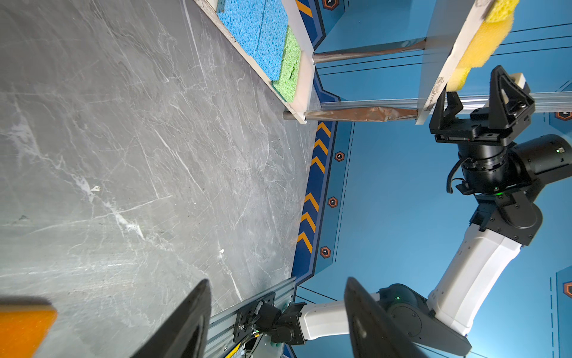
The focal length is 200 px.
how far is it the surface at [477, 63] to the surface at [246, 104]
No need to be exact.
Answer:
368 millimeters.
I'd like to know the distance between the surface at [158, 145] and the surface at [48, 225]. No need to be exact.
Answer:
129 millimeters.
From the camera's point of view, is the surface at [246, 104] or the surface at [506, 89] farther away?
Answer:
The surface at [246, 104].
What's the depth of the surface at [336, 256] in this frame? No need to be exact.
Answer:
814 millimeters.
